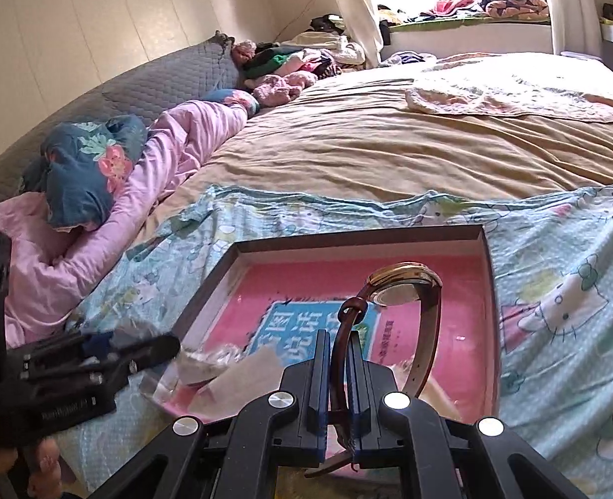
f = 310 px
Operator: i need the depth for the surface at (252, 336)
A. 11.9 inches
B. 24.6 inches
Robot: A
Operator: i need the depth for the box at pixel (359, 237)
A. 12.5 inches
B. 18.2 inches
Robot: A
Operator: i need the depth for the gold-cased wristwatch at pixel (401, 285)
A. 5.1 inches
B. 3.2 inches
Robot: A
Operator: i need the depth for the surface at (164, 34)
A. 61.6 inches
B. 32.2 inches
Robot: A
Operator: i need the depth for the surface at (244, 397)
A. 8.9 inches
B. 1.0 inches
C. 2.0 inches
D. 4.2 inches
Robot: A
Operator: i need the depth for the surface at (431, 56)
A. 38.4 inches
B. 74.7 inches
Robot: B
